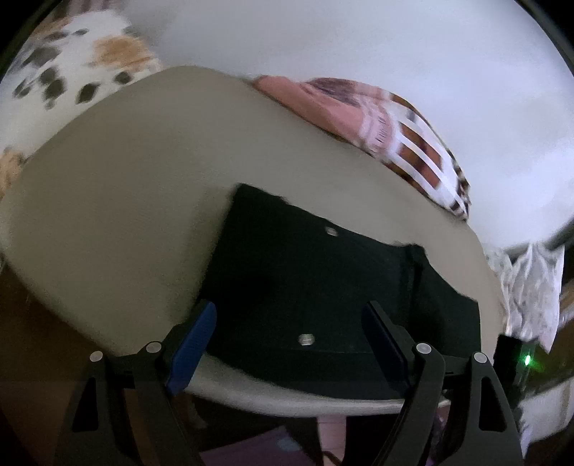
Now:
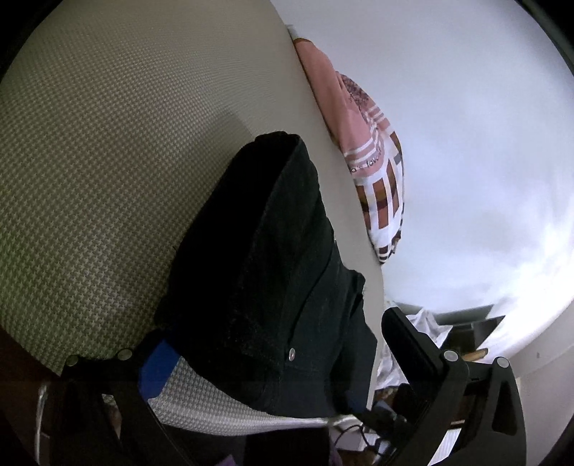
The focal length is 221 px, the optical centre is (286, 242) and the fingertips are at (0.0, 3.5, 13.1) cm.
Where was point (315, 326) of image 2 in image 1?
[339, 312]
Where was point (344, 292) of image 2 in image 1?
[391, 269]
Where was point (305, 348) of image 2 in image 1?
[329, 332]
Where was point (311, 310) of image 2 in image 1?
[330, 300]
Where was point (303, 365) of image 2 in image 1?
[331, 347]
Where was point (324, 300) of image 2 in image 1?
[349, 287]
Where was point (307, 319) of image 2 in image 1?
[326, 308]
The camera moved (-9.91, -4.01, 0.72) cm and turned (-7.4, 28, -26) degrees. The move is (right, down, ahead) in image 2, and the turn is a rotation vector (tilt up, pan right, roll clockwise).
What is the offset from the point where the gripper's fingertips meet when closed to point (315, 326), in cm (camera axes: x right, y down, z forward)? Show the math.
Match in image 1: (339, 312)
Lens distortion: small
Corrected for the turn = (339, 312) rotated by (7.4, -28, 26) degrees = (202, 275)
Disparity in x = 202 - 315 = -113 px
Pixels from centre = 202 - 286 = -84 px
Depth = (focal length · move right - pixels from centre · move ahead) / disparity = (221 · (-9.91) - (-84) · 0.72) / (-113) = (-2190.11 - (-60.48)) / (-113) = -2129.63 / (-113) = 18.8 cm
Right of the camera ≈ 2.6 cm
Down from the camera ≈ 7.5 cm
Offset = (right, down, depth) - fingertips = (2.6, 7.5, 18.8) - (0.0, 3.5, 13.1) = (2.6, 4.0, 5.7) cm
If I closed now, would that point be between the fingertips? no
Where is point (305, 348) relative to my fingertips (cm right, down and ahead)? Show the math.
Match in image 1: (329, 332)
Lens distortion: small
Corrected for the turn = (329, 332) rotated by (7.4, -28, 26) degrees = (183, 290)
Disparity in x = 183 - 305 = -122 px
Pixels from centre = 183 - 286 = -103 px
Depth = (focal length · move right - pixels from centre · move ahead) / disparity = (221 · (-9.91) - (-103) · 0.72) / (-122) = (-2190.11 - (-74.16)) / (-122) = -2115.95 / (-122) = 17.3 cm
Right of the camera ≈ 1.7 cm
Down from the camera ≈ 9.1 cm
Offset = (right, down, depth) - fingertips = (1.7, 9.1, 17.3) - (0.0, 3.5, 13.1) = (1.7, 5.6, 4.2) cm
If I closed now, would that point be between the fingertips? no
